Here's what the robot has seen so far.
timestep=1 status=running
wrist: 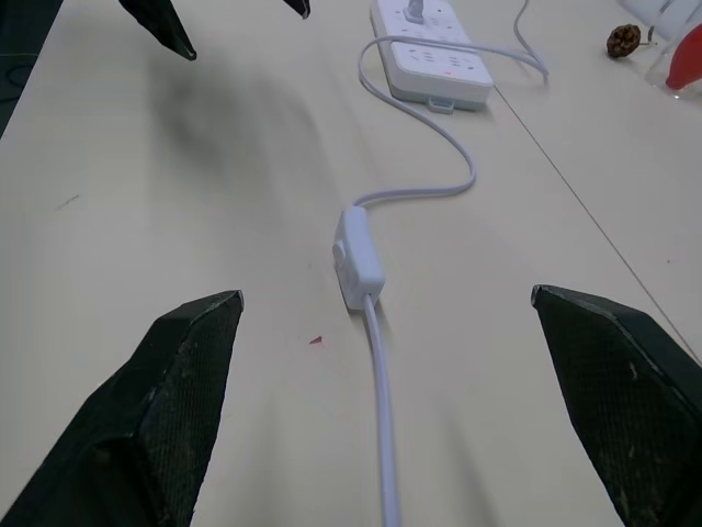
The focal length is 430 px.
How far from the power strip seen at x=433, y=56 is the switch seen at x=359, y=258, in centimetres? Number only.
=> 26.7
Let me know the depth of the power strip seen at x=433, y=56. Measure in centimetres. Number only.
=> 39.0
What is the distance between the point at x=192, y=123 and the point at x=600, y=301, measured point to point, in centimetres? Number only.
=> 27.8
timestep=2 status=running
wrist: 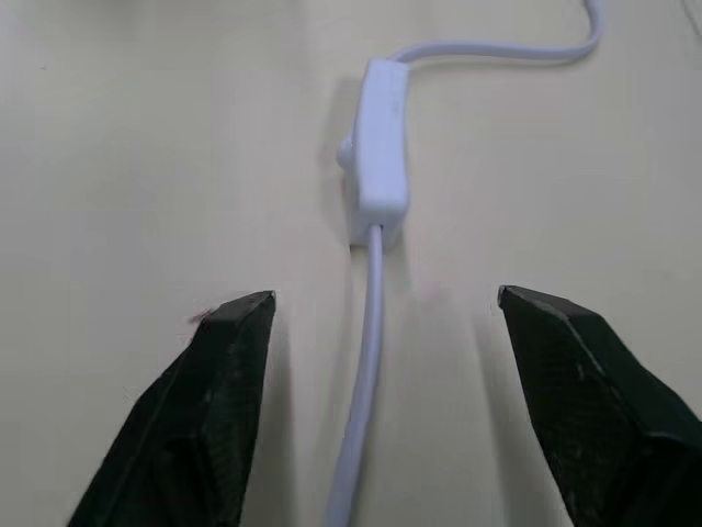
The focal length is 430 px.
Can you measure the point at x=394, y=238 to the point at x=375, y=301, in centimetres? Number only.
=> 2.0
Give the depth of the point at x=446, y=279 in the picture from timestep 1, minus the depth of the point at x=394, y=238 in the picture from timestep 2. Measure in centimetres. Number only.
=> 12.3
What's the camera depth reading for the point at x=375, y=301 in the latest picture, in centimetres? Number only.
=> 12.7
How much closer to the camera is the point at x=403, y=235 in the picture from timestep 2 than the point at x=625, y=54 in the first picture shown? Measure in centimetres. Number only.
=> 40.9
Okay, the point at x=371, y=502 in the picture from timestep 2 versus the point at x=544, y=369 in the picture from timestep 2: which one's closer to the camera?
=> point at x=544, y=369 in the picture from timestep 2
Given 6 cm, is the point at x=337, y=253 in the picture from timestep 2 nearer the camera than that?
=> No.
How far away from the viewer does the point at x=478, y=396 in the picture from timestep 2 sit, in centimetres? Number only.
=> 12.6
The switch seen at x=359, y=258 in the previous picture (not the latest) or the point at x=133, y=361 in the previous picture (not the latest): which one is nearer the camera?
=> point at x=133, y=361 in the previous picture (not the latest)
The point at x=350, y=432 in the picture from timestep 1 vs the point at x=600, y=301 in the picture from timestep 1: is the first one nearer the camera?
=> No.
